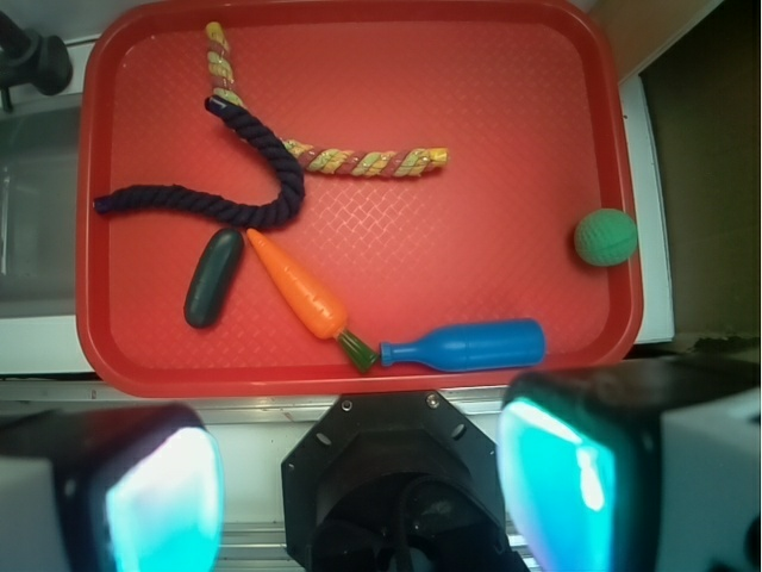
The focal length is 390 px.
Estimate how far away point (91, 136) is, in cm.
27.3
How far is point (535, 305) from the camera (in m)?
0.286
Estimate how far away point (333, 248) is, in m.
0.284
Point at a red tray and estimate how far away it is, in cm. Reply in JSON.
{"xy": [500, 72], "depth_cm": 29.6}
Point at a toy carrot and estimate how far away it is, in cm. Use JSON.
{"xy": [299, 287], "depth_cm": 26.1}
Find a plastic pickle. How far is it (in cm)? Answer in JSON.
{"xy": [212, 278], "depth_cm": 26.0}
